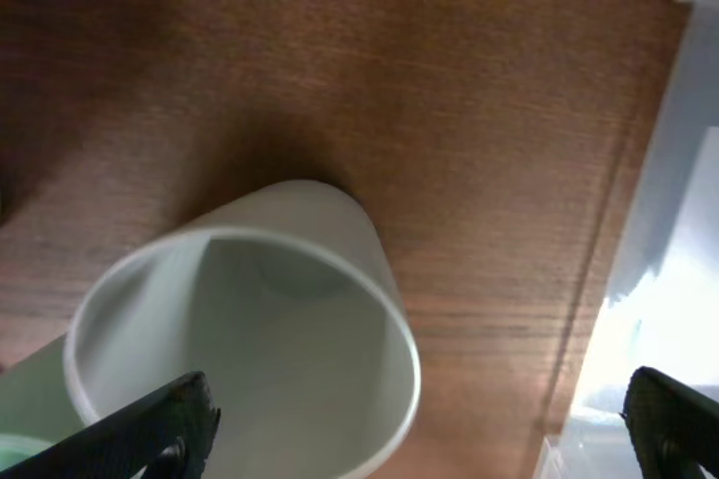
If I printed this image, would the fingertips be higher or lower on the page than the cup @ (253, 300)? lower
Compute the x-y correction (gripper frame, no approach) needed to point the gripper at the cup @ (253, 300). 0.067 m to the left / 0.024 m down
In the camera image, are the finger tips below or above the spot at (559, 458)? above
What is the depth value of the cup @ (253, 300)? ~0.172 m
